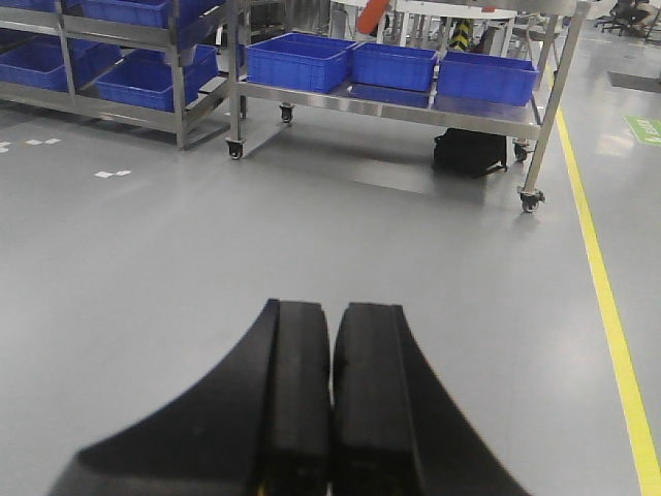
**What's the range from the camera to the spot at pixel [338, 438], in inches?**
3.2 in

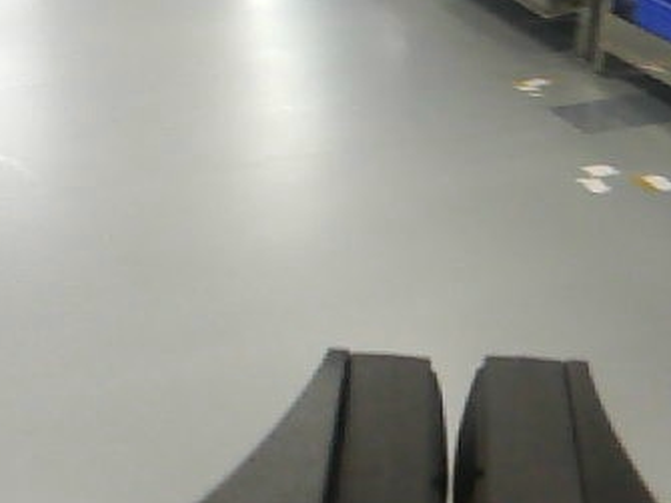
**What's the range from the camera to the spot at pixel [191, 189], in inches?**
80.3 in

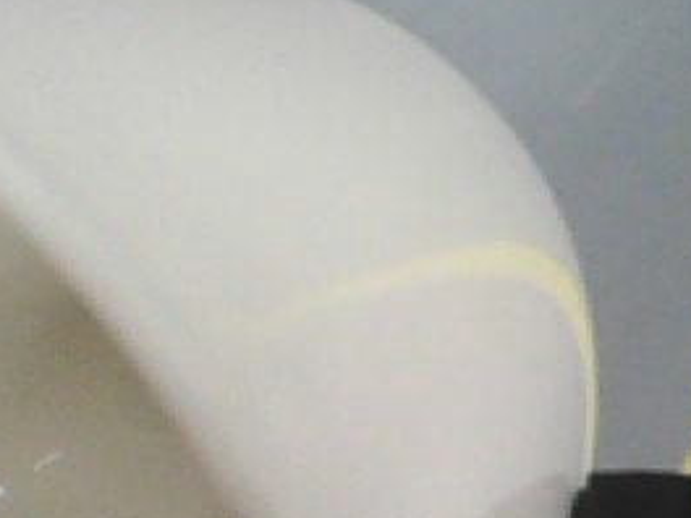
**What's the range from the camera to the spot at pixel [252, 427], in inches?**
2.9 in

